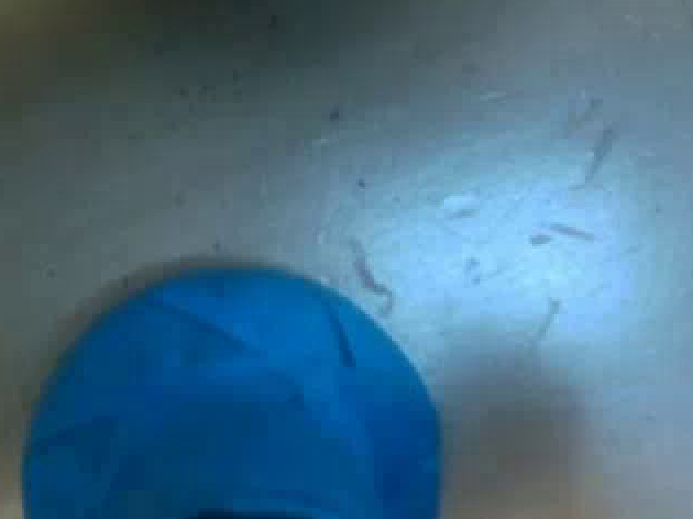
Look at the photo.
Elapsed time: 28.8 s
Judging by depth only, is the spot at pixel (x=194, y=405) nearer to the viewer than the spot at pixel (x=78, y=368)? (yes/no)
=> yes
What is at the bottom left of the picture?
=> It is a smooth, rounded blue object, cut off by the bottom edge of the picture.
What is the depth value of the spot at pixel (x=333, y=308)?
=> roughly 6.3 inches
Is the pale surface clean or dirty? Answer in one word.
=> Dirty
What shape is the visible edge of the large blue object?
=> Rounded, like a circle
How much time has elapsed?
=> 28.8 seconds
When you look at this picture and think about how far things are from the camera, which would you say is nearer, the spot at pixel (x=458, y=190) or the spot at pixel (x=225, y=491)?
=> the spot at pixel (x=225, y=491)
